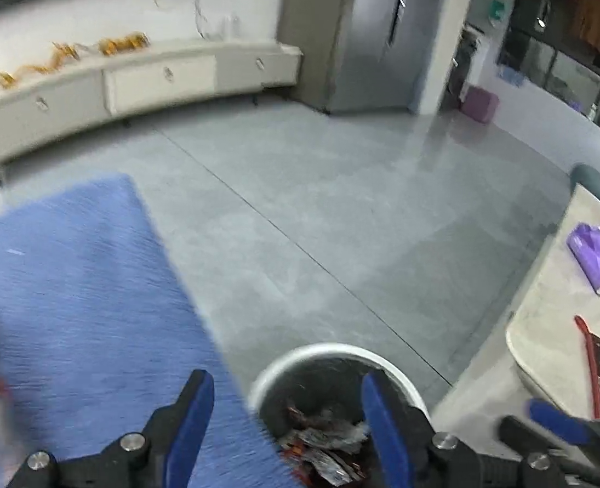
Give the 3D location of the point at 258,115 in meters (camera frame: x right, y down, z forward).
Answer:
(-0.230, -0.736, 1.824)

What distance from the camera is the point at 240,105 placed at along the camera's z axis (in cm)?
193.6

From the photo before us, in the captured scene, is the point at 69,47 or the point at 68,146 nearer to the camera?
the point at 69,47

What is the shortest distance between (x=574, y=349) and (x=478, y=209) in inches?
50.55

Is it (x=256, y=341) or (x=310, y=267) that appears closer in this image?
(x=256, y=341)

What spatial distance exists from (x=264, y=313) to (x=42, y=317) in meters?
0.642

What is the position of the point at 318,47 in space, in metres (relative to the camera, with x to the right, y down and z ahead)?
(0.121, -1.205, 1.805)

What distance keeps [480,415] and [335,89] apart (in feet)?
6.243

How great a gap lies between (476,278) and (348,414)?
802mm

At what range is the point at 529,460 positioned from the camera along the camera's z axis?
0.056m

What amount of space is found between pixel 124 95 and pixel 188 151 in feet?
1.565

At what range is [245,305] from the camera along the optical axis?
32.51 inches

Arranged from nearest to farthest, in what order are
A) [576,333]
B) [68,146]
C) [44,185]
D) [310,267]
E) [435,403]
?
[576,333] < [435,403] < [310,267] < [44,185] < [68,146]

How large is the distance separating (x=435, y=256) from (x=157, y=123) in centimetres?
150.2

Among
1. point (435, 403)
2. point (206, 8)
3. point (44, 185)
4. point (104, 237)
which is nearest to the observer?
point (104, 237)

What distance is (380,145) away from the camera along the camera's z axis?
179.0cm

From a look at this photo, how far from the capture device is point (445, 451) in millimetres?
65

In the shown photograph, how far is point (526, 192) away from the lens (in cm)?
186.9

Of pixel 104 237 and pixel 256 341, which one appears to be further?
pixel 256 341

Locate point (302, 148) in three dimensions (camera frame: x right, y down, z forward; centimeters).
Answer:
(1.2, -45.4, 156.4)

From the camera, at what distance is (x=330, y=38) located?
5.641 ft

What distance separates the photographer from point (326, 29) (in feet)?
5.596

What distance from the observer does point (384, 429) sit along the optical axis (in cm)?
8.4
